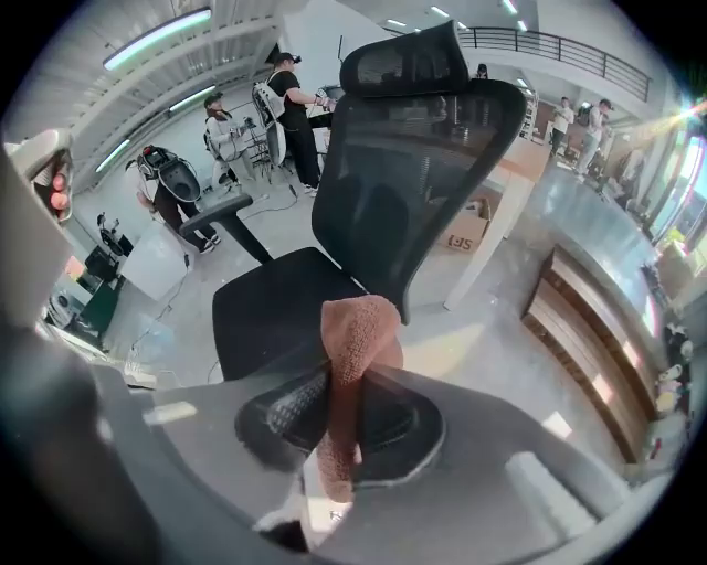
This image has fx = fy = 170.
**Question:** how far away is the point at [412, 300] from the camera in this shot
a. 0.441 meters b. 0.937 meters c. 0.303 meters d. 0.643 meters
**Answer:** b

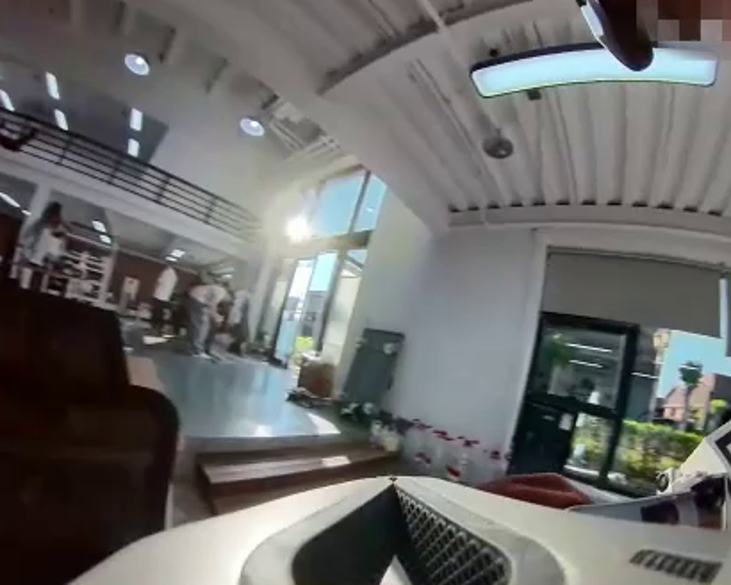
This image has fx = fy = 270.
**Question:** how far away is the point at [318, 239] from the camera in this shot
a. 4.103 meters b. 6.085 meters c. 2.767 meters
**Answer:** b

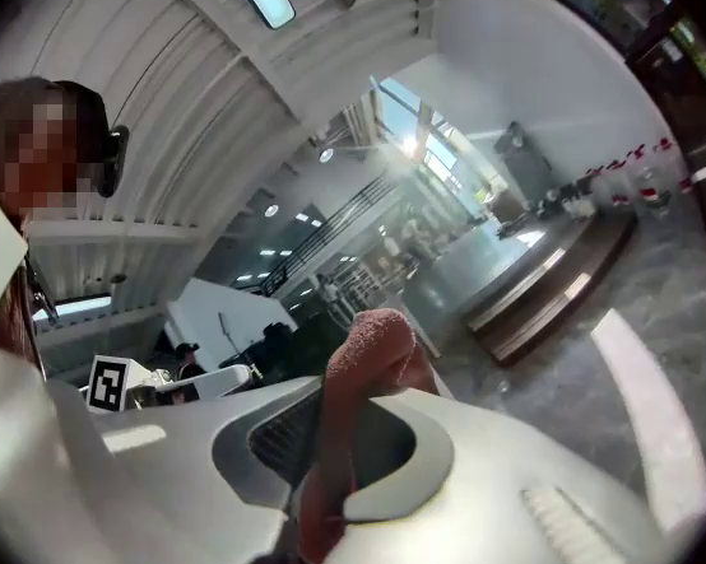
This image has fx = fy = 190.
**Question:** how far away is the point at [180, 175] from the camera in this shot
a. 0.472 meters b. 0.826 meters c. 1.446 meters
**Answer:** c

